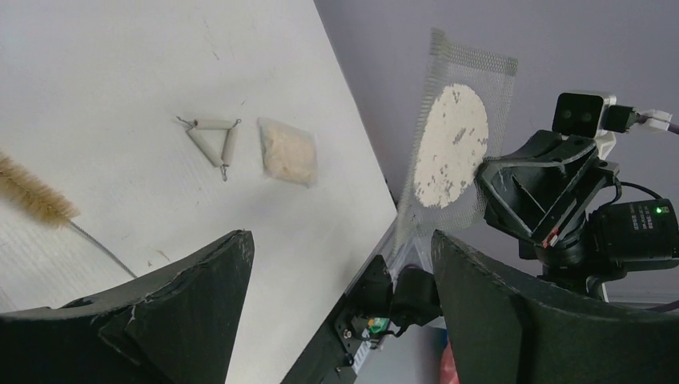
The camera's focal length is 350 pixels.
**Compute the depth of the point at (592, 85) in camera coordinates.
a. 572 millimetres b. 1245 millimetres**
a. 572 millimetres

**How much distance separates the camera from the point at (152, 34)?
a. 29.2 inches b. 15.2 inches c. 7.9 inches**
b. 15.2 inches

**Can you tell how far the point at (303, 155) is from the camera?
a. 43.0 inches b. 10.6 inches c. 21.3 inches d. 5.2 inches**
c. 21.3 inches

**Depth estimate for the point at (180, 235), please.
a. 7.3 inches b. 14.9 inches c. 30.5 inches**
b. 14.9 inches

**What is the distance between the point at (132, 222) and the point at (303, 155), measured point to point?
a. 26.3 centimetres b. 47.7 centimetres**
a. 26.3 centimetres

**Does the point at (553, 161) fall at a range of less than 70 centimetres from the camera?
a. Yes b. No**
a. Yes

